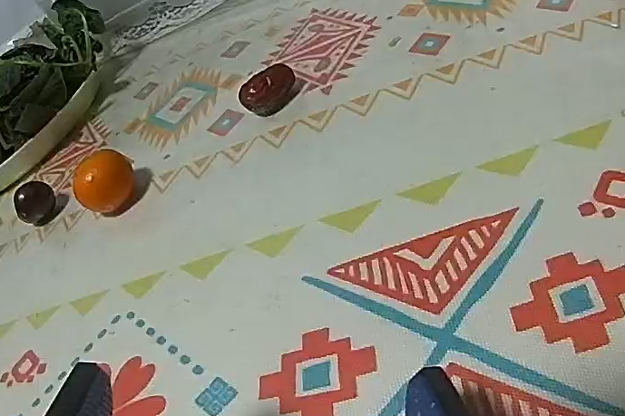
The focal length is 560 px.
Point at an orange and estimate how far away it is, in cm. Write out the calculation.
Pixel: (106, 178)
Opposite edges: (102, 149), (102, 212)
Size in the image = 212 - 149 = 63 px
Real size ≈ 3.2 cm
Depth = focal length × real size / size in the image = 560 × 3.2 / 63 = 28.4 cm
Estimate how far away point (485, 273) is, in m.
0.156
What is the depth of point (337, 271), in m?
0.185
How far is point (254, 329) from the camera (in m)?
0.184
